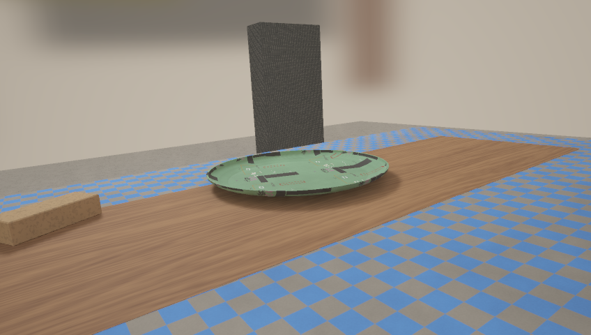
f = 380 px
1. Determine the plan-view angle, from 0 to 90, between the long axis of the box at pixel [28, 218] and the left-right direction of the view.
65°
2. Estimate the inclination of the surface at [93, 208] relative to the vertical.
0°
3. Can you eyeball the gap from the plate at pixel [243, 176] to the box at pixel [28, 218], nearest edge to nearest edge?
3.9 in
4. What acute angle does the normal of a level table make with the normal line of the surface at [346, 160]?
17°
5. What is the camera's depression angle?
13°
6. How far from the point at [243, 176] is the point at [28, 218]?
8.1 in
